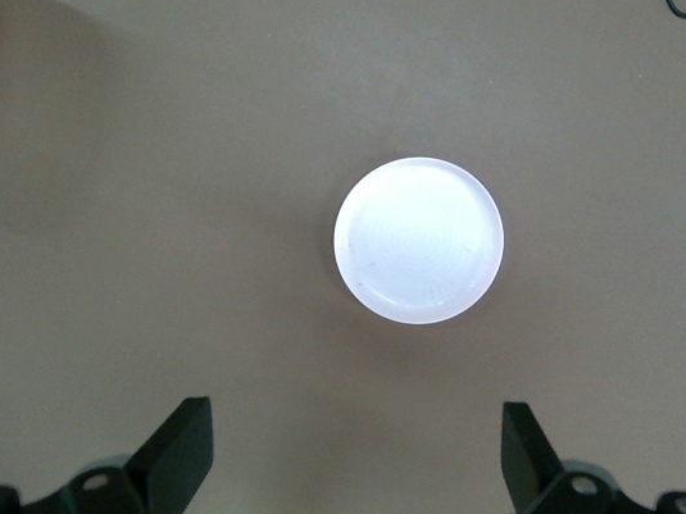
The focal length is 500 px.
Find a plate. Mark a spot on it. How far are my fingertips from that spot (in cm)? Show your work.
Where the fingertips would meet: pixel (361, 413), depth ~ 16.4 cm
Plate: pixel (418, 230), depth ~ 55.5 cm
Forward = object depth - fingertip depth = 55.5 - 16.4 = 39.1 cm
Right of the fingertips ~ 3.8 cm
Down from the fingertips ~ -6.3 cm
Total distance = sqrt(forward**2 + right**2 + down**2) = sqrt(39.1**2 + 3.8**2 + (-6.3)**2) = 39.8 cm
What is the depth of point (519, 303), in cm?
57.0
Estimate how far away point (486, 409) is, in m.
0.59
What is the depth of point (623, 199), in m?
0.55
